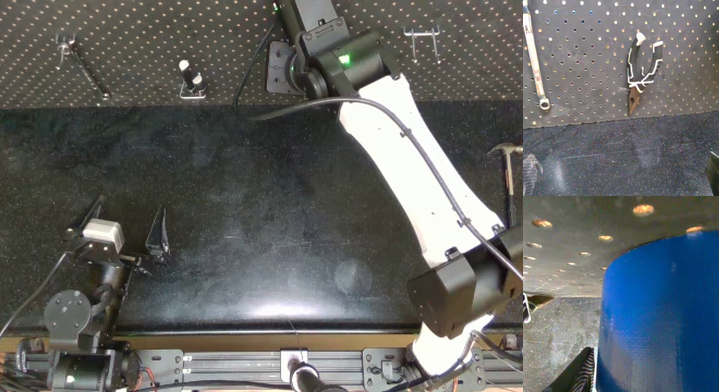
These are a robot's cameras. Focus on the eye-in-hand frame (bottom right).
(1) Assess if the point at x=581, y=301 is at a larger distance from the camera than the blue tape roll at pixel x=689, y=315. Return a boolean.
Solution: true
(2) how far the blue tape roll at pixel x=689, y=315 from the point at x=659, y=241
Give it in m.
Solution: 0.025
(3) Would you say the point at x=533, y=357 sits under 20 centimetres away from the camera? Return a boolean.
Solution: false
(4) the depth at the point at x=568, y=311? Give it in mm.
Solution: 334
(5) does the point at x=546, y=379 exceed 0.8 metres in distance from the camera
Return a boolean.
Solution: false
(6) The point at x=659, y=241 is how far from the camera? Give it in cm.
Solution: 5.8
